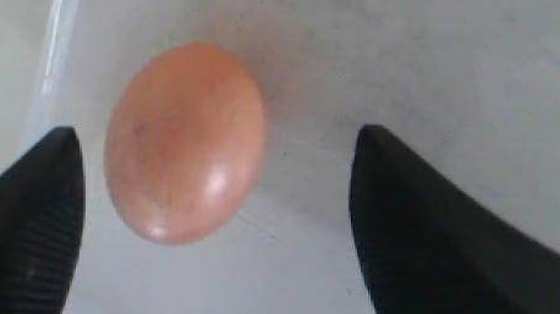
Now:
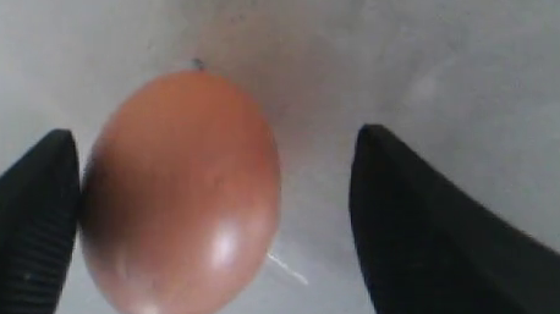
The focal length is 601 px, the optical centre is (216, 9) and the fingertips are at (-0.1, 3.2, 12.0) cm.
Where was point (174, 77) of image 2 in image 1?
[187, 47]
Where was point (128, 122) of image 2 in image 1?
[147, 81]
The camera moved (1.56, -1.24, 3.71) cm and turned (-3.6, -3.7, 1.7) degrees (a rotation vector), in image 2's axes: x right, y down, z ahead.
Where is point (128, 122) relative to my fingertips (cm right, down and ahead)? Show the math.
In image 1: (147, 81)
Lens distortion: small
Corrected for the turn = (147, 81) rotated by (3.6, 3.7, -1.7) degrees = (188, 44)
Disparity in y = 44 - 122 = -78 px
Pixels from centre = 44 - 9 = 35 px
Depth = (focal length * move down - pixels from centre * move ahead) / disparity = (601 * (-1.24) - 35 * 3.71) / (-78) = (-745.24 - 129.85) / (-78) = -875.09 / (-78) = 11.2 cm
Right of the camera = (x - centre x) * depth / focal length = (128 - 216) * 11.2 / 601 = -1.6 cm
Down from the camera = (y - centre y) * depth / focal length = (122 - 9) * 11.2 / 601 = 2.1 cm
Offset = (right, down, depth) - fingertips = (-1.6, 2.1, 11.2) - (-0.1, 3.2, 12.0) = (-1.5, -1.1, -0.8) cm
Between the fingers? maybe
